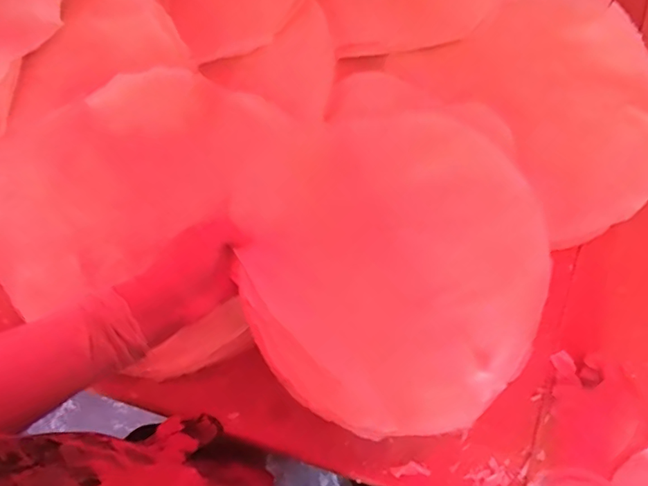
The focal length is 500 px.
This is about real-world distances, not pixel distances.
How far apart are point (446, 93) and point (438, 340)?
0.306 meters

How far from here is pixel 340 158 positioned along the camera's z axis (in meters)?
0.607

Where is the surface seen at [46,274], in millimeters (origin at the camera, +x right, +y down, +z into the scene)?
(-311, 35, 563)

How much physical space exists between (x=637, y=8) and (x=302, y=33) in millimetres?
472

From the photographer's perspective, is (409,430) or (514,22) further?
(514,22)

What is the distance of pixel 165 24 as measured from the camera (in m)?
0.637

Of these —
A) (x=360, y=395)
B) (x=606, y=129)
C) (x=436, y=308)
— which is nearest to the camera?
(x=360, y=395)

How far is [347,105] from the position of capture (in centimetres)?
62.7

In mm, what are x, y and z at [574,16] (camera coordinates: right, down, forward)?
(326, -294, 654)

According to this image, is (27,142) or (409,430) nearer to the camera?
(409,430)

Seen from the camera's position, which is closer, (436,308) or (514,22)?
(436,308)

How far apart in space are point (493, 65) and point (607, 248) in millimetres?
266

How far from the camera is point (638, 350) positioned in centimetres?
56.2

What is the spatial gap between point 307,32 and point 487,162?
0.923 ft

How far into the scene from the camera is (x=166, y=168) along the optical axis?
59.0 centimetres

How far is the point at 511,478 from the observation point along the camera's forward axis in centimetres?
52.5

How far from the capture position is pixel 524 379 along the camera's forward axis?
546 mm

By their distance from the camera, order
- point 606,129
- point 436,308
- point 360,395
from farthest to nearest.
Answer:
point 606,129
point 436,308
point 360,395

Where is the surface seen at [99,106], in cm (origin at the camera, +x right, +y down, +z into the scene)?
(-26.7, -16.2, 59.8)

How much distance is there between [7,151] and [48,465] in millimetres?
448

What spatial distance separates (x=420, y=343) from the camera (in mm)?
539

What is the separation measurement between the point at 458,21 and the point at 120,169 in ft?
1.553

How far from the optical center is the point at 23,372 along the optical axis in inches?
15.28
